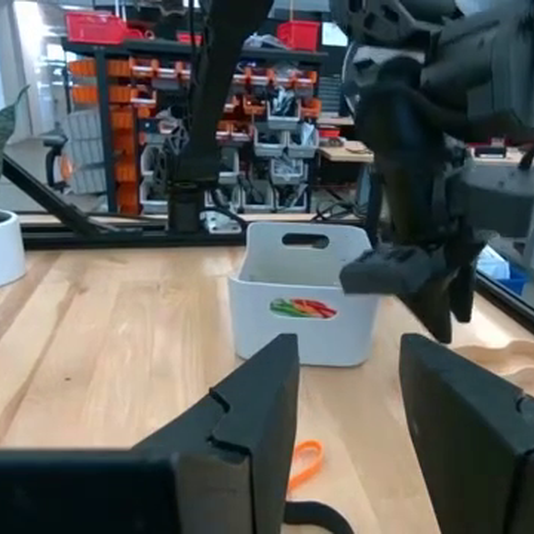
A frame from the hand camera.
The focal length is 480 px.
which way to nudge the arm for the pale bin @ (289, 298), left or right -> Left
Please estimate how far the pale bin @ (289, 298) lies ahead of the gripper tips along its pointing axis. -> 273 millimeters
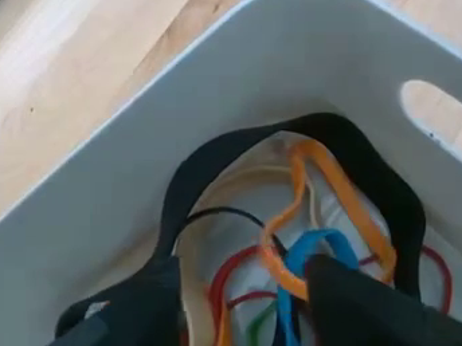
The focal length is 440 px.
which way to nudge the arm for the shallow light grey plastic bin @ (309, 51), left or right -> Right
Please estimate how far the shallow light grey plastic bin @ (309, 51) lies ahead of the gripper tips along its pointing axis. -> 36 millimeters
